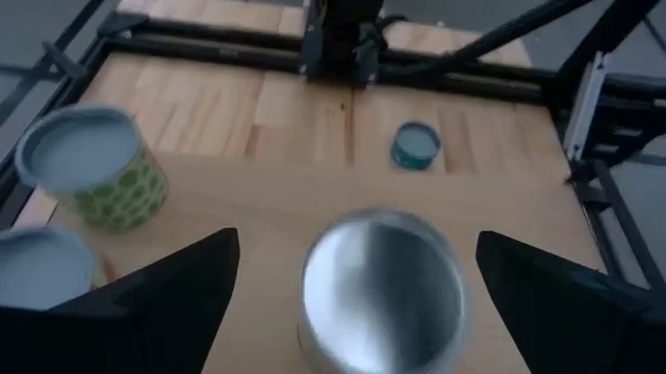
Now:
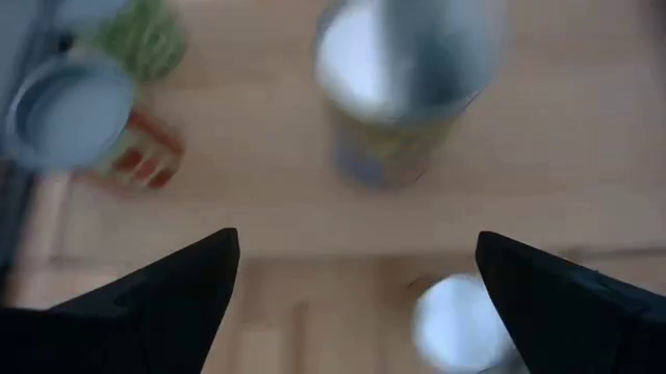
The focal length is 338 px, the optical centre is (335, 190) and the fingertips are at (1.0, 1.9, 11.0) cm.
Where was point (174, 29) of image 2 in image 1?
[159, 183]
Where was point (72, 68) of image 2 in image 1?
[36, 232]
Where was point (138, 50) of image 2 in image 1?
[117, 205]
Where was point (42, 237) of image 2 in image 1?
out of view
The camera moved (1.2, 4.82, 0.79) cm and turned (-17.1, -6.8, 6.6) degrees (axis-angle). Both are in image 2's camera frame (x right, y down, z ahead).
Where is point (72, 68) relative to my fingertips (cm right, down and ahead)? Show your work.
In image 1: (36, 232)
Lens distortion: small
With the camera's turn undone = (36, 232) rotated by (17.1, 6.8, -6.6) degrees = (103, 160)
Parallax in y = 160 − 68 = 92 px
Pixels from centre = 160 − 190 = -30 px
Depth = (focal length × move down − pixels from centre × move ahead) / parallax = (338 × 4.82 − (-30) × 0.79) / 92 = (1629.16 − (-23.7)) / 92 = 1652.86 / 92 = 18.0 cm
Right of the camera ≈ -14.2 cm
Down from the camera ≈ -6.6 cm
From the fingertips = (right, down, depth) − fingertips = (-14.2, -6.6, 18.0) − (1.0, 1.9, 11.0) = (-15.2, -8.5, 7.0) cm
Would closing now pinch that exact spot? no
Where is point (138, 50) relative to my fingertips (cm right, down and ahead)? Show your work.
In image 1: (117, 205)
Lens distortion: small
With the camera's turn undone = (117, 205) rotated by (17.1, 6.8, -6.6) degrees = (164, 127)
Parallax in y = 127 − 50 = 77 px
Pixels from centre = 127 − 190 = -63 px
Depth = (focal length × move down − pixels from centre × move ahead) / parallax = (338 × 4.82 − (-63) × 0.79) / 77 = (1629.16 − (-49.77)) / 77 = 1678.93 / 77 = 21.8 cm
Right of the camera ≈ -12.8 cm
Down from the camera ≈ -9.2 cm
From the fingertips = (right, down, depth) − fingertips = (-12.8, -9.2, 21.8) − (1.0, 1.9, 11.0) = (-13.8, -11.1, 10.8) cm
Would closing now pinch that exact spot? no
